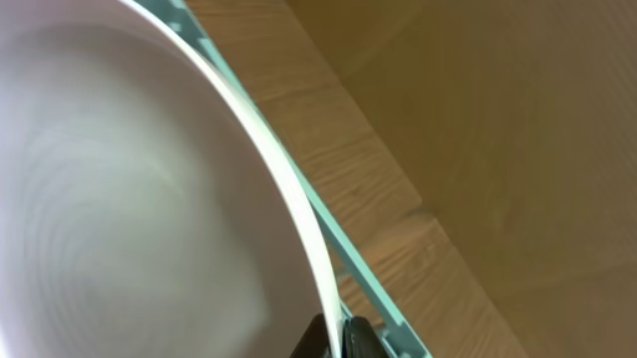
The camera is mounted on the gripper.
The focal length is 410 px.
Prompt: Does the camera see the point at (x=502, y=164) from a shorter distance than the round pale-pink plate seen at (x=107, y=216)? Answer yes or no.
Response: no

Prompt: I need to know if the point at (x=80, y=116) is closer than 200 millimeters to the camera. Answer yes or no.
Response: yes

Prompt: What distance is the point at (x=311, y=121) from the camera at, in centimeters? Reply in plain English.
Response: The distance from the camera to the point at (x=311, y=121) is 47.7 centimeters.

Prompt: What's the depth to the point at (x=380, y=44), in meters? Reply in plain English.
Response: The point at (x=380, y=44) lies at roughly 0.501 meters from the camera.

